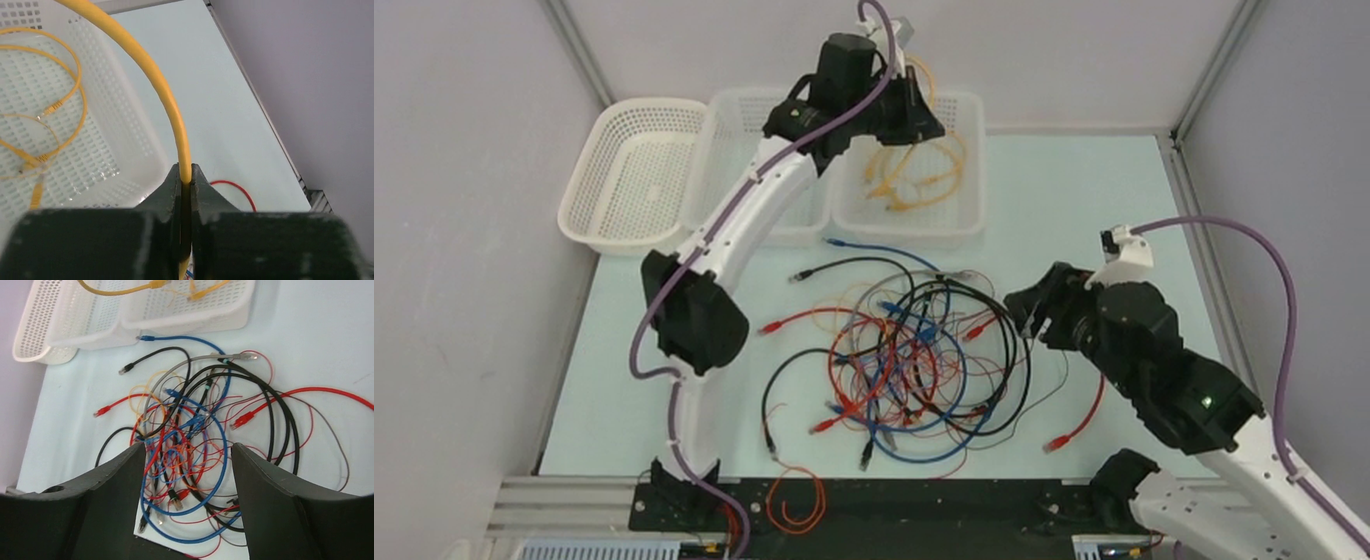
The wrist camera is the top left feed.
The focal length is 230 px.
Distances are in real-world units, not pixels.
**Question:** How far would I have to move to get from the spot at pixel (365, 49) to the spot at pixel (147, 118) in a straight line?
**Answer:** approximately 49.6 centimeters

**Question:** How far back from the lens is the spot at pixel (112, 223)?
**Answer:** approximately 3.3 centimeters

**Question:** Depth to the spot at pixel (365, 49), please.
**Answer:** approximately 49.1 centimeters

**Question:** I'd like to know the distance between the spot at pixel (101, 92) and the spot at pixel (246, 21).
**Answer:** approximately 47.9 centimeters

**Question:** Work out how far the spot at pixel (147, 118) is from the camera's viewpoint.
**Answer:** approximately 34.9 centimeters

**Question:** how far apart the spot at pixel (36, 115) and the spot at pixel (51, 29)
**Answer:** approximately 14.5 centimeters

